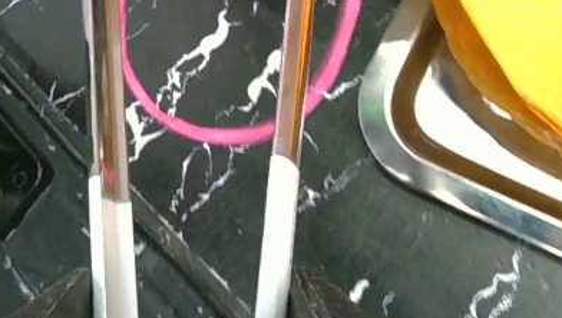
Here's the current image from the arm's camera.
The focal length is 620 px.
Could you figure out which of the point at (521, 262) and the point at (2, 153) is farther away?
The point at (2, 153) sits farther back.

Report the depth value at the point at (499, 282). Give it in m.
Looks like 0.241 meters.

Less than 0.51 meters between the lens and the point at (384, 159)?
Yes.

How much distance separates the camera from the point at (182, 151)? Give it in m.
The point at (182, 151) sits about 0.289 meters away.

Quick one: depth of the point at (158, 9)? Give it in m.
Maybe 0.307 meters.

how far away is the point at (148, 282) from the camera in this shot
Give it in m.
The depth is 0.285 meters.

